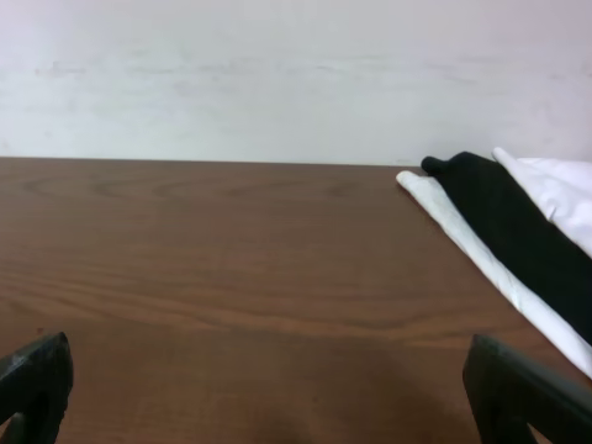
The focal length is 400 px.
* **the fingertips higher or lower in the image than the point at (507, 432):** higher
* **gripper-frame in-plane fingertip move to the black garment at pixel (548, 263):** 0.254 metres right, 0.114 metres down
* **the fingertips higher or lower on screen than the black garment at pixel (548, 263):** lower
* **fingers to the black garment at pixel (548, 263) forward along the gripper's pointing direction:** 0.241 metres
